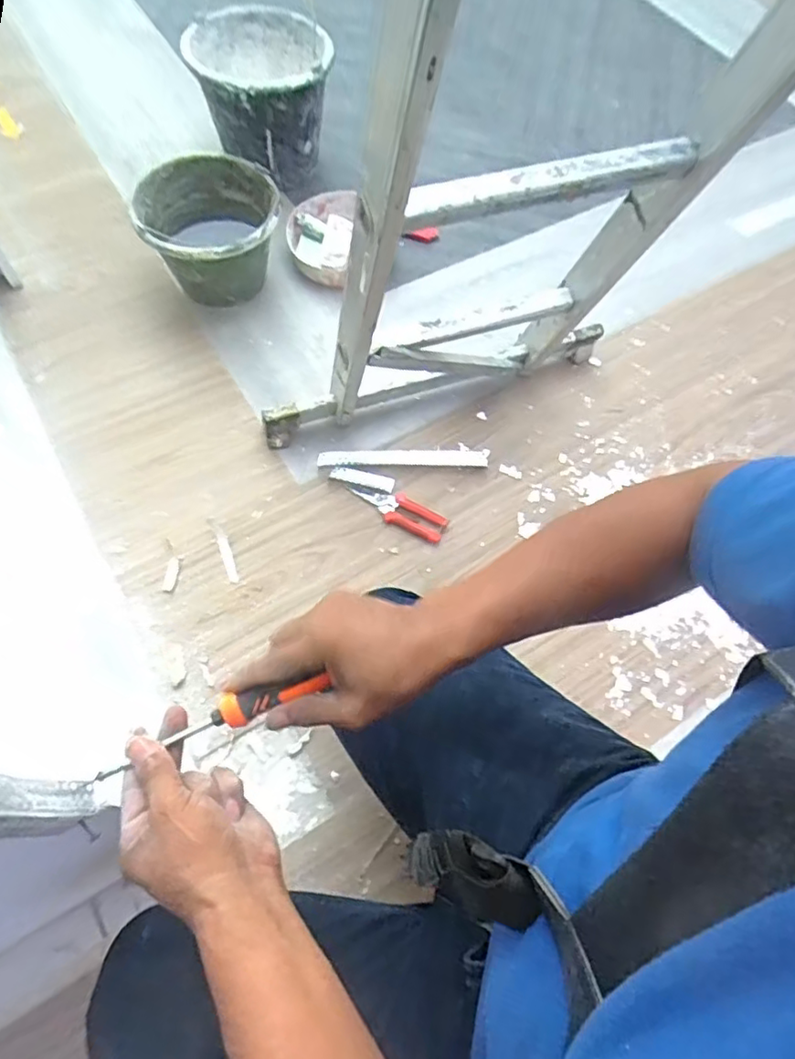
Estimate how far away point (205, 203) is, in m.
1.008
